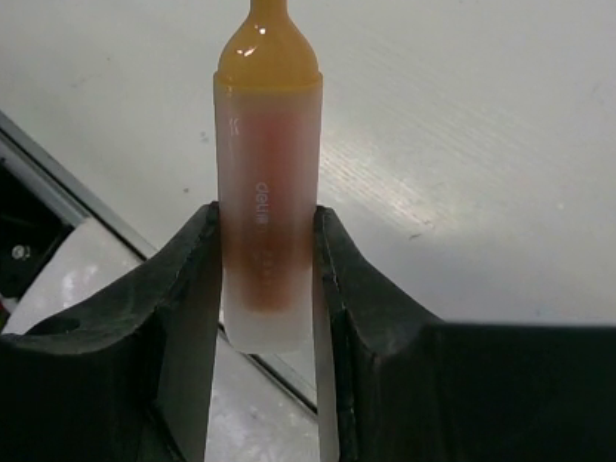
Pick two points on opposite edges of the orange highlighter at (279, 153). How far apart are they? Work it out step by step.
Actual span ≈ 2.3 cm
Edge pixels: (218, 153), (319, 153)
Span in pixels = 319 − 218 = 101 px
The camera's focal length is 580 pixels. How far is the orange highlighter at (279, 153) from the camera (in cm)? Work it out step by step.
Depth = focal length × actual span ÷ span in pixels = 580 × 2.3 ÷ 101 = 13.2 cm
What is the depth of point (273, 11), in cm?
12.2
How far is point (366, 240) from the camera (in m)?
0.36
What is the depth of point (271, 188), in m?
0.13
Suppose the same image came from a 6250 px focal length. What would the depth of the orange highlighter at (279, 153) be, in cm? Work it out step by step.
Depth = focal length × actual span ÷ span in pixels = 6250 × 2.3 ÷ 101 = 142.3 cm
